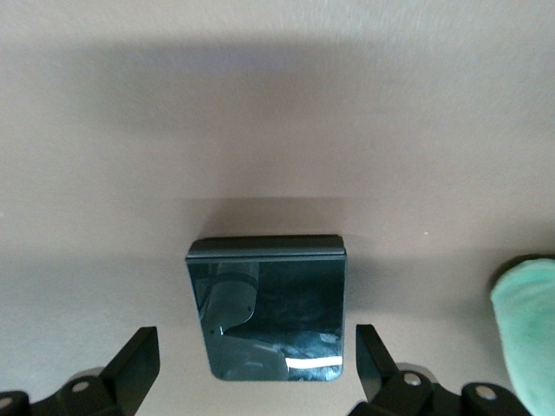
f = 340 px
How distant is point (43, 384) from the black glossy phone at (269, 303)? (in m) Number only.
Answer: 0.178
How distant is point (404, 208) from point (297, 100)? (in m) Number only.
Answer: 0.067
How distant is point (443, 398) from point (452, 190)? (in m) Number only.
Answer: 0.082
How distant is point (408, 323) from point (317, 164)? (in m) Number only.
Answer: 0.103
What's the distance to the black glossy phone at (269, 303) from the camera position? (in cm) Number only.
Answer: 15.4
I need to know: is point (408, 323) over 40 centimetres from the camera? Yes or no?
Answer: no
